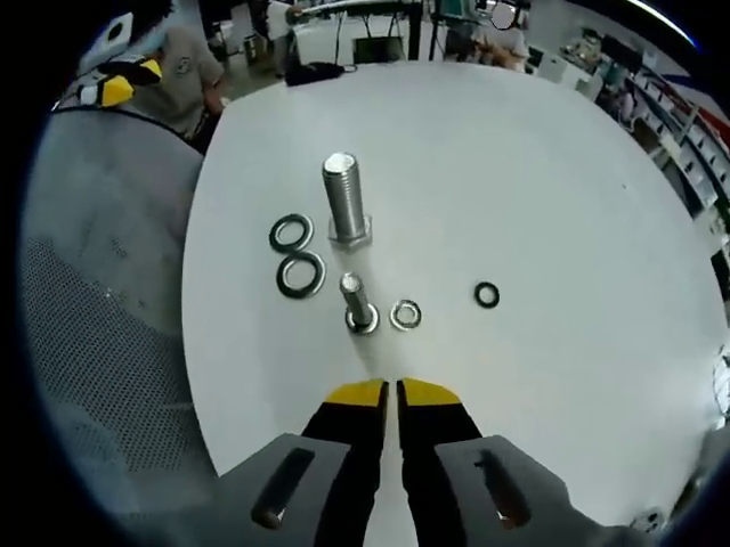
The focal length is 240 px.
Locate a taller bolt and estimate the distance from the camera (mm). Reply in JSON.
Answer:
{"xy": [346, 198], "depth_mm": 127}

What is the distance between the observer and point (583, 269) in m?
0.160

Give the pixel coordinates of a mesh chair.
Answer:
[103,342]

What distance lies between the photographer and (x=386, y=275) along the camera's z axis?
0.528ft

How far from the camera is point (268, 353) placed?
138mm

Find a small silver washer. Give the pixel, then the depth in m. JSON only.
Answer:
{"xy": [405, 315], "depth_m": 0.149}

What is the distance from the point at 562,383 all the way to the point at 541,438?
0.139 ft

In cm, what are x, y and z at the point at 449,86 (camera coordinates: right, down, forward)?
(12.3, -33.1, 31.7)

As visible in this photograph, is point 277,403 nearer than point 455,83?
Yes

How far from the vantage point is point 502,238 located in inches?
6.81

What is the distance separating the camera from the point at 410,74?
1.116 ft

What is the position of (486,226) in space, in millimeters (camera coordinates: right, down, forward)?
(85, -38, 178)

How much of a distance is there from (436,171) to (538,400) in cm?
20.7

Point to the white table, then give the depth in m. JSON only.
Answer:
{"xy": [548, 171], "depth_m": 0.215}

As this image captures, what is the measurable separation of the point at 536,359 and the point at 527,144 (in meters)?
0.265

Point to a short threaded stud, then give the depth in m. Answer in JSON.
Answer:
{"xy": [359, 305], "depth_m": 0.107}

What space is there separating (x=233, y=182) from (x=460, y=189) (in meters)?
0.230

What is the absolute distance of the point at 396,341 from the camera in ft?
0.465

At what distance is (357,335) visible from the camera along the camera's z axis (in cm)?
14.4

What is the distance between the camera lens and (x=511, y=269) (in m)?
0.161

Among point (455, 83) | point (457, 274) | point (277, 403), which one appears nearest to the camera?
point (277, 403)

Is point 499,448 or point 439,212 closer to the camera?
point 499,448

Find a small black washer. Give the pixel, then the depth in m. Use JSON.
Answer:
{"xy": [487, 295], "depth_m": 0.153}
